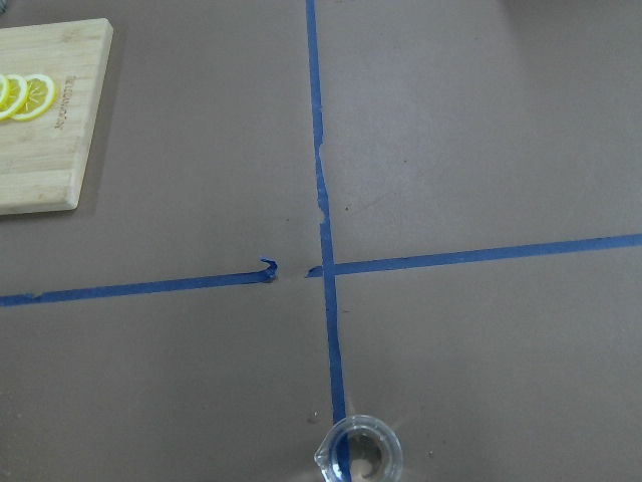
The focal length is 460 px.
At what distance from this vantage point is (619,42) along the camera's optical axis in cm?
47.6

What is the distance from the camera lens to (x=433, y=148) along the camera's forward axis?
0.444m

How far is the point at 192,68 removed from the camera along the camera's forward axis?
1.670ft

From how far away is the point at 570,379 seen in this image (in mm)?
351

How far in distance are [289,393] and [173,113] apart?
0.309 metres

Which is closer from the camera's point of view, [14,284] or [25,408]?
[25,408]

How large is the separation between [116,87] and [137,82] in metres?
0.024

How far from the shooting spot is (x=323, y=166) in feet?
1.461

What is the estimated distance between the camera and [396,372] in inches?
14.31

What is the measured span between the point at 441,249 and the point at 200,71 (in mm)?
322

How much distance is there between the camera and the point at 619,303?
37.1 centimetres

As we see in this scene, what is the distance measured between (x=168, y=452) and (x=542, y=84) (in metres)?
0.476

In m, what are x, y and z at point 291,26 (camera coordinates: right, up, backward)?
(-0.035, 0.240, -0.523)

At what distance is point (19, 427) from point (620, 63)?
2.105 ft

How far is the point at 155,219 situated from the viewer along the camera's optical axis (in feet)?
1.433

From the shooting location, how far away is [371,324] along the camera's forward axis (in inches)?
14.95

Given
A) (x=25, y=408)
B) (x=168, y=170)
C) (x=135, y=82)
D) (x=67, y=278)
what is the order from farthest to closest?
(x=135, y=82) > (x=168, y=170) > (x=67, y=278) > (x=25, y=408)

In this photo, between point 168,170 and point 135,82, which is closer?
point 168,170

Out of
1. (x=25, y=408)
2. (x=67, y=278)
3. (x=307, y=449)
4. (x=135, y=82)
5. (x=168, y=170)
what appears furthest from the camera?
(x=135, y=82)

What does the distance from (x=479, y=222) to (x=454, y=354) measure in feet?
0.392

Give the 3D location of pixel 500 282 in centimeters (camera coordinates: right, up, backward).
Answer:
(14.8, -3.6, -38.5)

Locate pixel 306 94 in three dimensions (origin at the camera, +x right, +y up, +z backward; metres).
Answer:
(-0.016, 0.150, -0.482)

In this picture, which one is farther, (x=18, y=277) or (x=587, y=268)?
(x=18, y=277)
